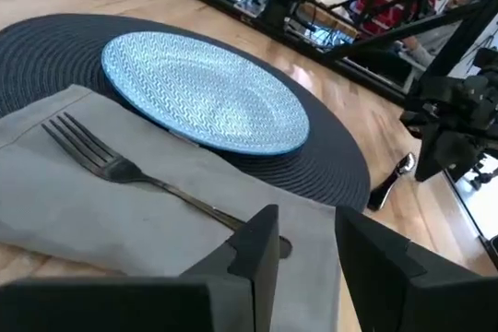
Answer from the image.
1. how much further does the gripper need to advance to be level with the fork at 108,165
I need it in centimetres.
The fork at 108,165: 8.7 cm.
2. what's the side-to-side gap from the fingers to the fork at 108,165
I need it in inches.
Around 5.0 in to the left.
